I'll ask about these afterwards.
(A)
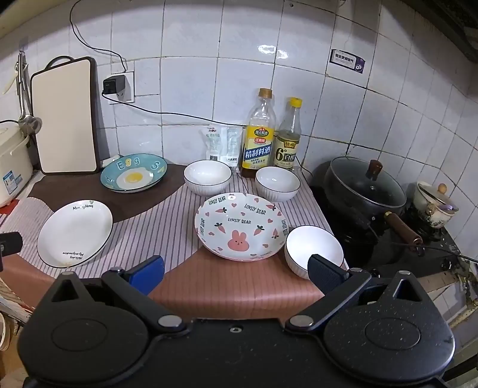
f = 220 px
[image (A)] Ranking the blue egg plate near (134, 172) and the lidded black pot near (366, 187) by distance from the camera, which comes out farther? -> blue egg plate
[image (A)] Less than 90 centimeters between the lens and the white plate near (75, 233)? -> yep
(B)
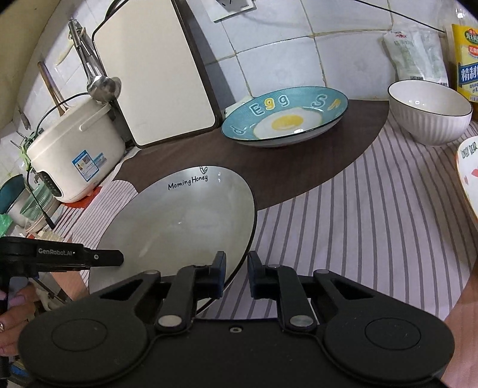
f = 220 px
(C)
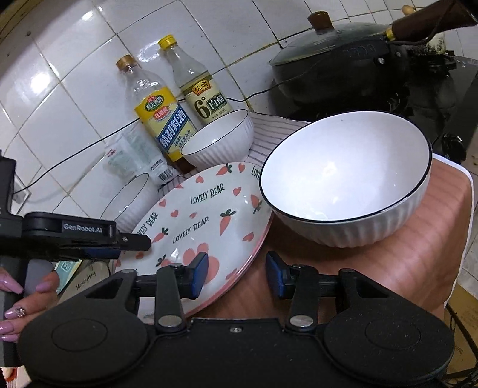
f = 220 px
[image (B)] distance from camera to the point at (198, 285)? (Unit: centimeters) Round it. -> 9
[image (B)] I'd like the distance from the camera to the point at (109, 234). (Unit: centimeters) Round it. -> 22
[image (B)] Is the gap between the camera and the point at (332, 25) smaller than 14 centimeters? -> nope
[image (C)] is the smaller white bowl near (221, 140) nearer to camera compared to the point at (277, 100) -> yep
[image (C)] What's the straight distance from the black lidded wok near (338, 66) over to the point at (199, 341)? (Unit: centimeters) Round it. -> 32
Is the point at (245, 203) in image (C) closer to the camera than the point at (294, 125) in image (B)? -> yep
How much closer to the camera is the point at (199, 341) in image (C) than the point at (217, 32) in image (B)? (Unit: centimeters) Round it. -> 28
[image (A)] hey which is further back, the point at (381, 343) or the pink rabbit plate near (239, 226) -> pink rabbit plate near (239, 226)
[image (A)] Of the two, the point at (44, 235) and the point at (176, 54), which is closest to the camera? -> point at (44, 235)
